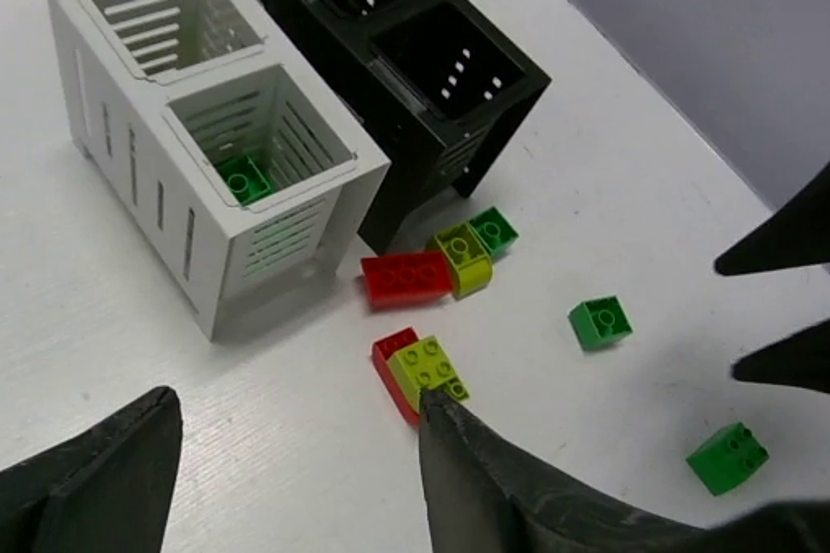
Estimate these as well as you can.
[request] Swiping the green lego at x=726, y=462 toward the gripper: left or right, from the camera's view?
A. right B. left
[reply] B
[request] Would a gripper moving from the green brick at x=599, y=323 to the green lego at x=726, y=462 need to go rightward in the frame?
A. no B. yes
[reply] B
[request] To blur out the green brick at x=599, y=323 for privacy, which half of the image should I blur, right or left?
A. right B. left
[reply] A
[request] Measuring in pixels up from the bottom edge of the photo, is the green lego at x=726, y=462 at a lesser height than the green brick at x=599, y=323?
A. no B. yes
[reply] B
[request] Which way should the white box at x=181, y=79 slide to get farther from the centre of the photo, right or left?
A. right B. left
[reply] B
